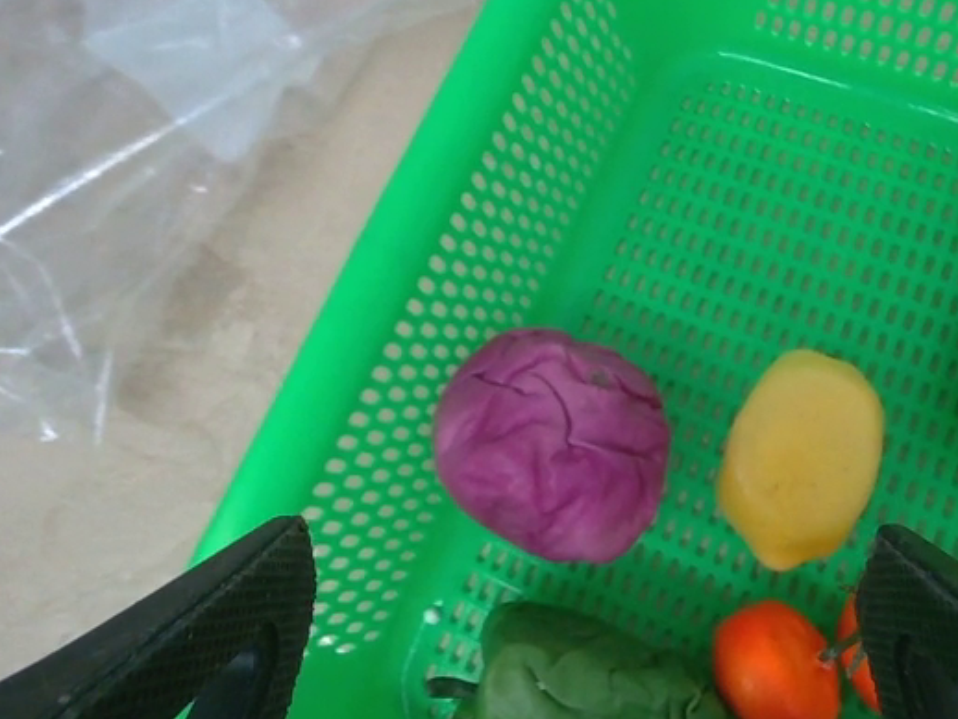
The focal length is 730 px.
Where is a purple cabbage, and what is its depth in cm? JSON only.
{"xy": [552, 444], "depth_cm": 20.7}
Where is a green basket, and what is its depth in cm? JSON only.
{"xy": [531, 135], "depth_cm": 24.4}
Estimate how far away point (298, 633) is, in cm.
9.3
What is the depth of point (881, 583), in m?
0.09
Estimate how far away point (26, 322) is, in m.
0.33
